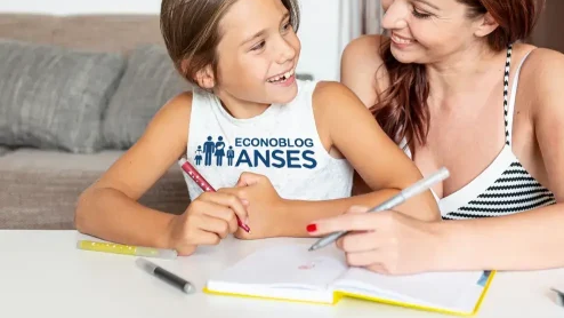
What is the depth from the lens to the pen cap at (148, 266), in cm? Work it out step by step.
Edge pixels: (136, 259), (154, 269)
Real size parallel to the image plane ≈ 2.2 cm
Size in pixels = √((154 − 136)² + (269 − 259)²) = 21 px
Focal length ≈ 1440 px
Depth = focal length × real size ÷ size in pixels = 1440 × 2.2 ÷ 21 = 150.9 cm
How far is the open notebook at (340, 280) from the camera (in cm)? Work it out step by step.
Edge pixels: (223, 269), (486, 293)
Real size parallel to the image plane ≈ 25.7 cm
Size in pixels = √((486 − 223)² + (293 − 269)²) = 264 px
Depth = focal length × real size ÷ size in pixels = 1440 × 25.7 ÷ 264 = 140.2 cm
